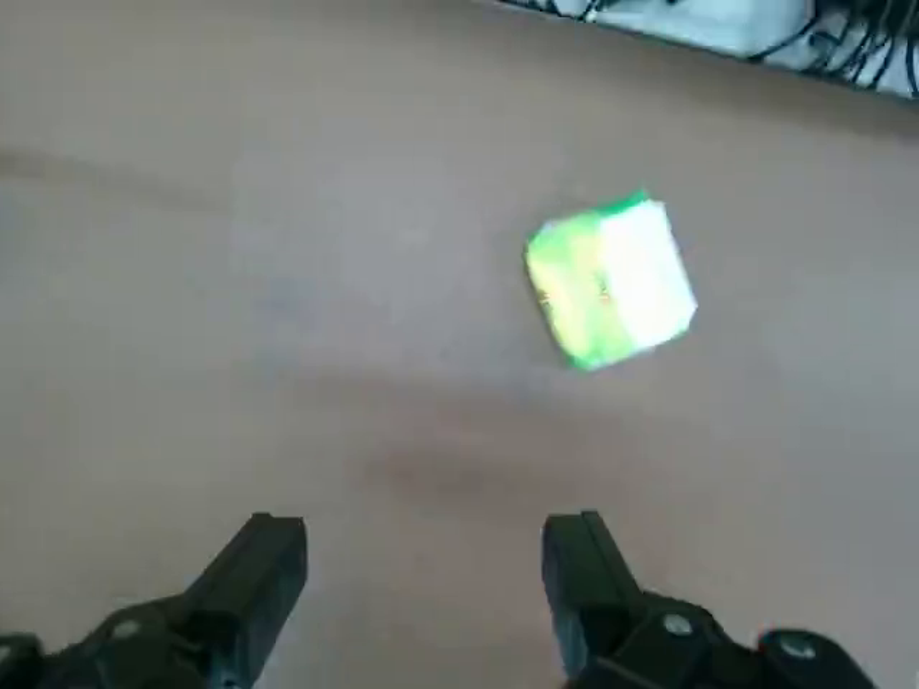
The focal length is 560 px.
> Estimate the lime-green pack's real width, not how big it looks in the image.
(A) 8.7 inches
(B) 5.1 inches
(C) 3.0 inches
B
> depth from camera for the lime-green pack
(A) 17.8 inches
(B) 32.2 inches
A
